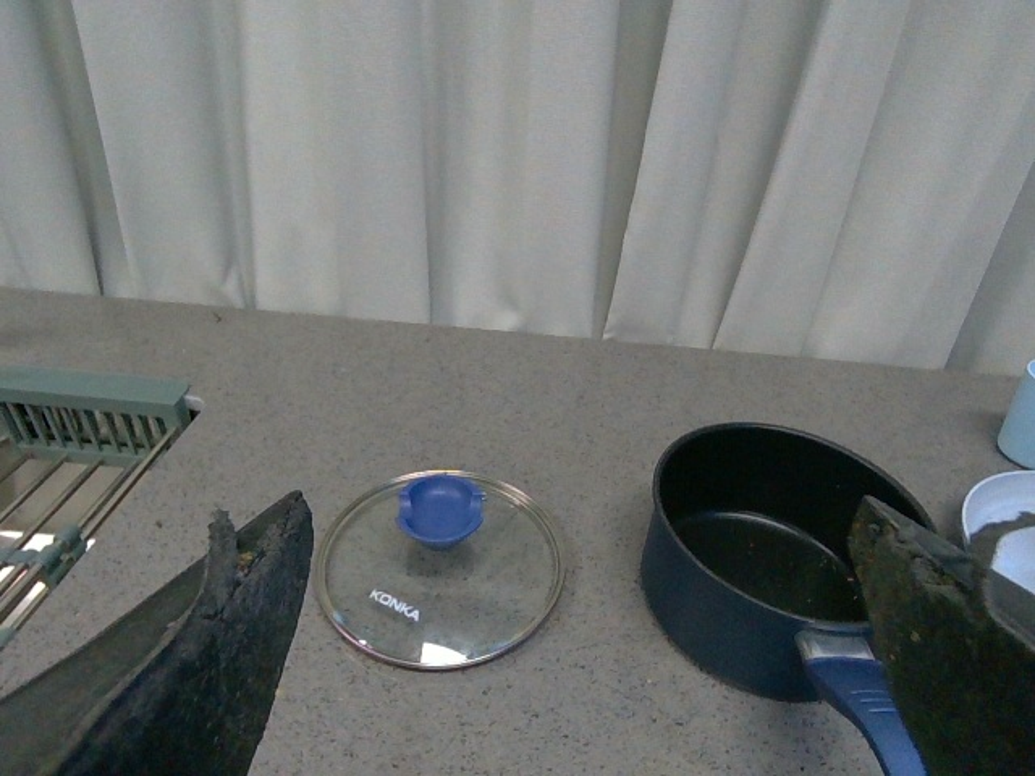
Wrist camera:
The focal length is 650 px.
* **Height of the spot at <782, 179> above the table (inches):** 7.8
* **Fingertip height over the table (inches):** 11.0
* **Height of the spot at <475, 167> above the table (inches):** 7.1
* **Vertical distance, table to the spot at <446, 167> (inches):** 7.0
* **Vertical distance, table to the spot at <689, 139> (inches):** 8.9
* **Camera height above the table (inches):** 13.8
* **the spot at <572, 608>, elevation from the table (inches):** 0.0
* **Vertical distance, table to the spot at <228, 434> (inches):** 0.0
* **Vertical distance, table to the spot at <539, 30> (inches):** 12.0
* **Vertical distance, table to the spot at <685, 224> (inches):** 5.6
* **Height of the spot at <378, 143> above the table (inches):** 7.8
